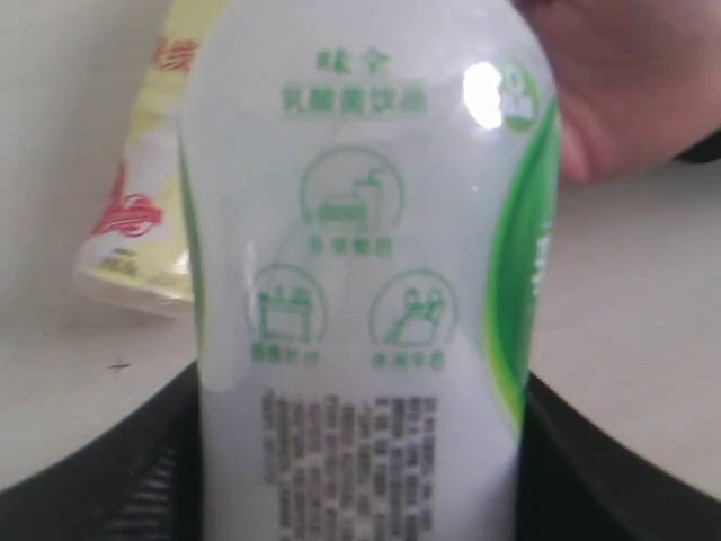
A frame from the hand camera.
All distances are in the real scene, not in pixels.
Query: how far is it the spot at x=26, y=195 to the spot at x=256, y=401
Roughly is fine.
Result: ~254 millimeters
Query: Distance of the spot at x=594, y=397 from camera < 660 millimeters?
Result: Yes
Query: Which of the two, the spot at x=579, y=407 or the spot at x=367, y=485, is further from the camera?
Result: The spot at x=579, y=407
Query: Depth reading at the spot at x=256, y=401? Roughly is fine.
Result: ~77 millimeters
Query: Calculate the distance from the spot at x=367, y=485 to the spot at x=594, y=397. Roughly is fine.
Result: ~268 millimeters
